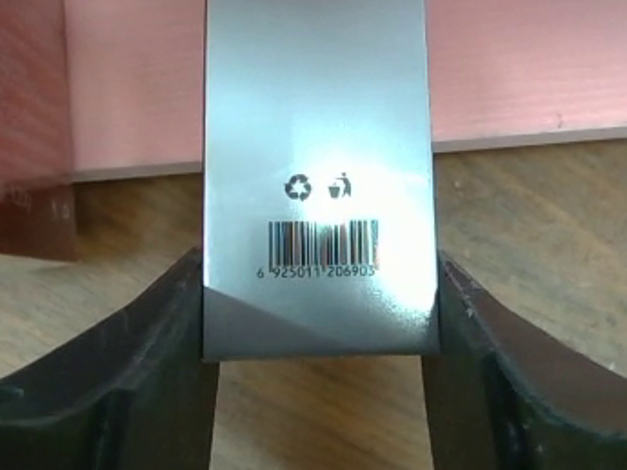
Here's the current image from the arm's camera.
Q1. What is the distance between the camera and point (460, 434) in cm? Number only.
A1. 11.0

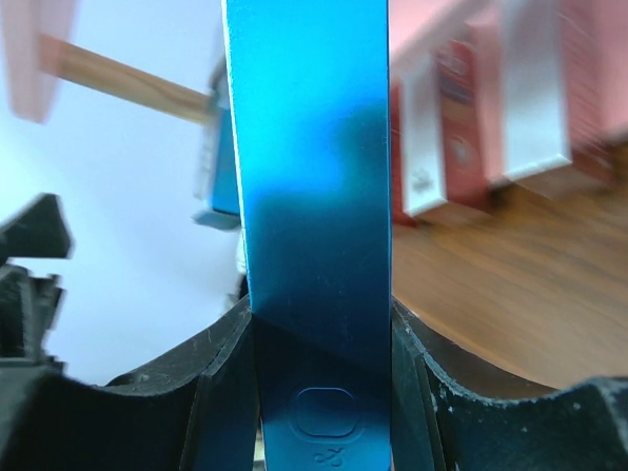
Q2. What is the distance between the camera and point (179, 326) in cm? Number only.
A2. 86.1

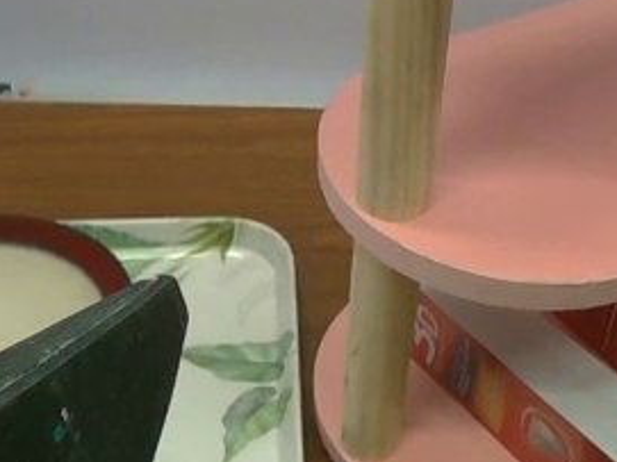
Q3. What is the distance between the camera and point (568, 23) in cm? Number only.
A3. 47.3

